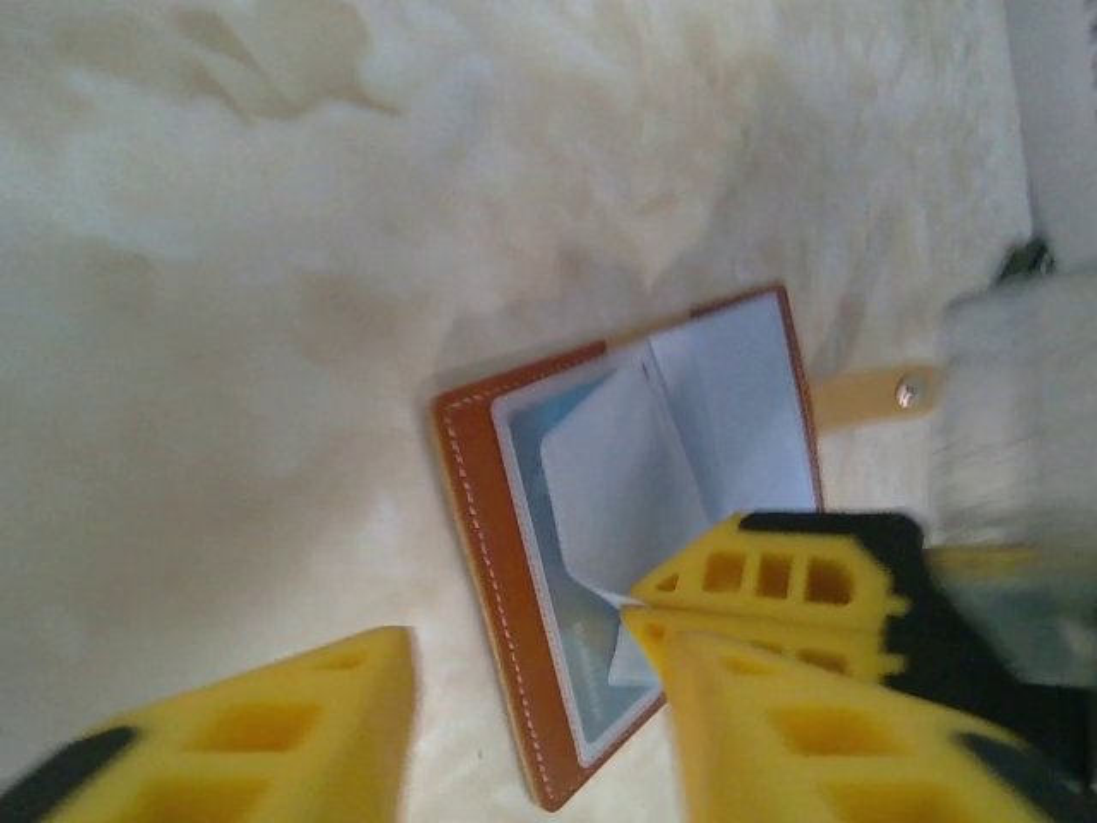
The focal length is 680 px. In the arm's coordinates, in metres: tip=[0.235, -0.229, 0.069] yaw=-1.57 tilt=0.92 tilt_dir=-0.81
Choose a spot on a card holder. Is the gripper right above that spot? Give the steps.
Card holder: at (600, 515)
Spot straight below the gripper: (350, 613)
Error right in the picture ≈ 0.065 m
Error up in the picture ≈ 0.019 m
Picture right, in the arm's axes = (cos(yaw), sin(yaw)) = (cos(-1.57), sin(-1.57)) = (0.001, -1.000)
Picture up, in the arm's axes = (-sin(yaw), cos(yaw)) = (1.000, 0.001)
Move = error right × picture right + error up × picture up = 0.065 × (0.001, -1.000) + 0.019 × (1.000, 0.001) = (0.019, -0.065) m
Target = tip + move = (0.235, -0.229) + (0.019, -0.065) = (0.254, -0.294) m
Distance to move = √(0.019² + (-0.065)²) = 0.068 m
Lined up (within 0.02 m)? 0.068 ≥ 0.02, so no
